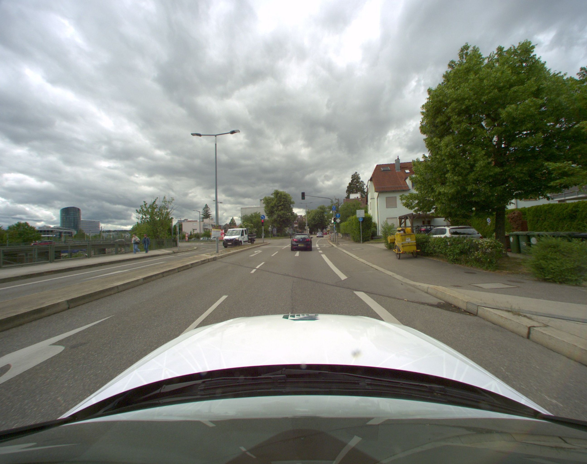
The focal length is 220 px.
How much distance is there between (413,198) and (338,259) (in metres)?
4.70

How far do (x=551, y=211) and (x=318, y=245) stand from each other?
1771 centimetres

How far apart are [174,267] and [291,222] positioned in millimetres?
65094

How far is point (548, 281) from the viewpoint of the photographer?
5.38m

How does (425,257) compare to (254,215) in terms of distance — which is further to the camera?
(254,215)

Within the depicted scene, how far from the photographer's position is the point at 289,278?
24.1 feet

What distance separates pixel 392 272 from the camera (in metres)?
7.96

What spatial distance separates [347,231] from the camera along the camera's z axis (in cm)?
3143

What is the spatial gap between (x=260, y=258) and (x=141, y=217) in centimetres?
2309

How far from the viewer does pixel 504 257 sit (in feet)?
27.2

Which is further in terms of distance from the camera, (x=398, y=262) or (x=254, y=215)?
(x=254, y=215)

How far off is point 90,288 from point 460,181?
11043 millimetres

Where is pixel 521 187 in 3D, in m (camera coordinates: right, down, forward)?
(6.98, -1.32, 6.84)

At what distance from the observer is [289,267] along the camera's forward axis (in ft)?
31.6

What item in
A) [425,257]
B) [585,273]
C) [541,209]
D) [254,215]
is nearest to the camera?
[585,273]

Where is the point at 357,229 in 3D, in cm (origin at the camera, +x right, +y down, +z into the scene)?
(643, -10, 2357)

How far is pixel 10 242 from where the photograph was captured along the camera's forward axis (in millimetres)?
59301

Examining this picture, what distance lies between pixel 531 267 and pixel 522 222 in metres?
15.5

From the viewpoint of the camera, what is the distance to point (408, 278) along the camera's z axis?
6.93 meters

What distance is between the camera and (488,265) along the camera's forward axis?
23.9 ft

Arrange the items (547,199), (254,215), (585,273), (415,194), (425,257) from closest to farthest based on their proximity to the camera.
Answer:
(585,273) < (547,199) < (415,194) < (425,257) < (254,215)

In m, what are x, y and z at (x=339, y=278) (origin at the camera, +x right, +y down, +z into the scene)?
(1.39, 1.55, 7.27)

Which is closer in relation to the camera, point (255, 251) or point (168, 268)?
point (168, 268)
